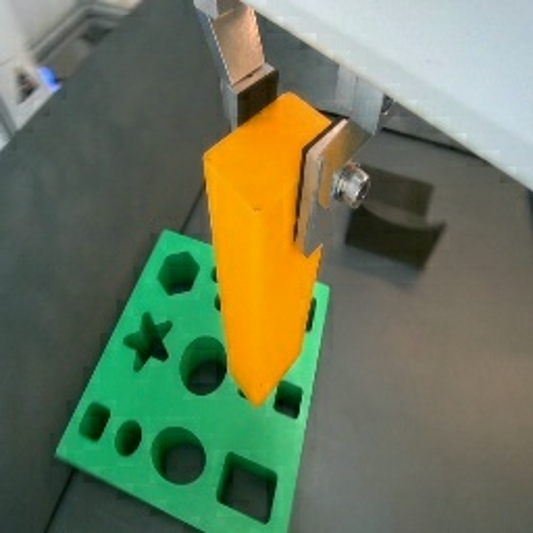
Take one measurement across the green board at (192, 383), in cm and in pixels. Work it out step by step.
True span ≈ 22.7 cm
Endpoints: (104, 353), (305, 423)
Apparent span = √((305 - 104)² + (423 - 353)²) = 213 px
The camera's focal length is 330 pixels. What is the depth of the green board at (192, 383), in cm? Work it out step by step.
Depth = focal length × true span / apparent span = 330 × 22.7 / 213 = 35.2 cm
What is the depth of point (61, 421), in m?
0.353
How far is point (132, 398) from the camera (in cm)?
34.2
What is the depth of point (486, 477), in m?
0.356
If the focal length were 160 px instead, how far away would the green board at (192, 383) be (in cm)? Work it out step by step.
Depth = focal length × true span / apparent span = 160 × 22.7 / 213 = 17.1 cm
